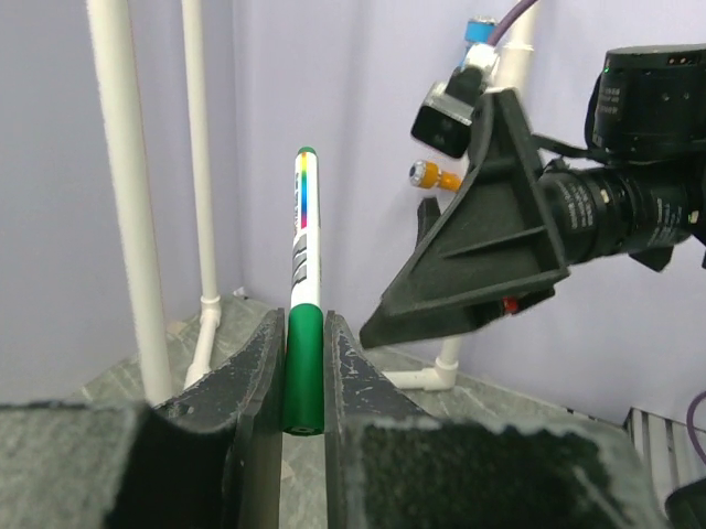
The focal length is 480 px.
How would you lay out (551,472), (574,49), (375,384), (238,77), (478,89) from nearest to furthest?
(551,472), (375,384), (478,89), (574,49), (238,77)

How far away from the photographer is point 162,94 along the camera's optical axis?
0.67 meters

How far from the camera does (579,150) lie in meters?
0.30

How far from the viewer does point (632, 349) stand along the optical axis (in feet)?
2.26

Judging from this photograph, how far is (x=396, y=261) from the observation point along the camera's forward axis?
80.5 centimetres

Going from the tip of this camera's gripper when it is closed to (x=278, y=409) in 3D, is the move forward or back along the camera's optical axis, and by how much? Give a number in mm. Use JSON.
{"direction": "back", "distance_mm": 38}

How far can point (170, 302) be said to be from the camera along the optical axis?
0.80 m

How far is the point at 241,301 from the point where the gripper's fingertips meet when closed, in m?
0.79

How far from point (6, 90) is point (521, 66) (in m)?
0.55

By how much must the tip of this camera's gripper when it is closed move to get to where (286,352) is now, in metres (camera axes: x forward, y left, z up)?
(-0.019, 0.005, -0.006)

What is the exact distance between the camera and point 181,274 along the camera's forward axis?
804 mm

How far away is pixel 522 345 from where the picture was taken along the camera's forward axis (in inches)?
29.74

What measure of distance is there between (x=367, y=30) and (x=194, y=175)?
1.087ft

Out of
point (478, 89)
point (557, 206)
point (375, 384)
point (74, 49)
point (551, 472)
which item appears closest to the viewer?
point (551, 472)

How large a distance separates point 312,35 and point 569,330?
584 millimetres

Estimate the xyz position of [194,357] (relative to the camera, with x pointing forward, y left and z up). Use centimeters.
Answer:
(71.3, 24.2, -14.2)

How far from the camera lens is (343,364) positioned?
99 mm

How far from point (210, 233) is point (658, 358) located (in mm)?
685

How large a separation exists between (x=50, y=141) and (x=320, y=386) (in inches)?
22.32

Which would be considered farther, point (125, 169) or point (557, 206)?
point (125, 169)

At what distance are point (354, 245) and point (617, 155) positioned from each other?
56.9 cm

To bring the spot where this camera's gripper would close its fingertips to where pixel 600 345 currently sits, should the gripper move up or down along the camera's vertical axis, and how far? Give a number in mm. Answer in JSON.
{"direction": "down", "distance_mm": 99}

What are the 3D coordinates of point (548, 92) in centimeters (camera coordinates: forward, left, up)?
(61.3, -24.7, 21.8)

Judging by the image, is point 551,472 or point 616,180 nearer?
point 551,472

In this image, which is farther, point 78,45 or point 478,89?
point 78,45

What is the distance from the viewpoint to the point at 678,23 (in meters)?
0.54

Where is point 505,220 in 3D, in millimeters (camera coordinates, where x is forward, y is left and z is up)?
(233, -73, 21)
